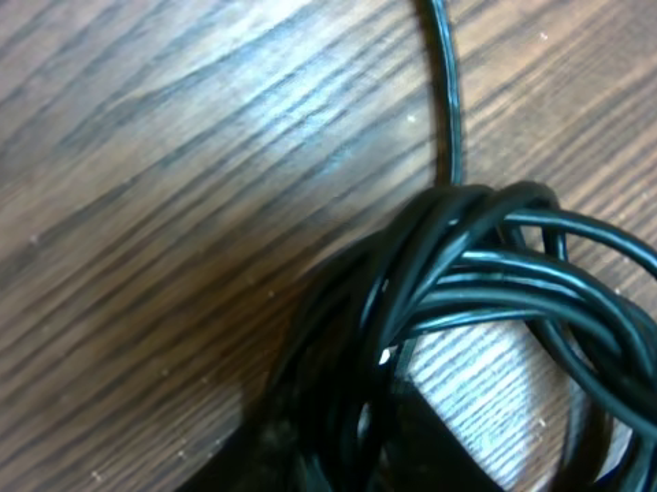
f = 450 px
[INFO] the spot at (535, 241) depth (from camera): 11.6 cm
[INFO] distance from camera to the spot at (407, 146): 11.0 cm
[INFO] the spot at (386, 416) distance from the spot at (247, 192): 5.9 cm
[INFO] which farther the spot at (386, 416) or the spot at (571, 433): The spot at (571, 433)
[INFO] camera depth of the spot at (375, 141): 10.9 cm
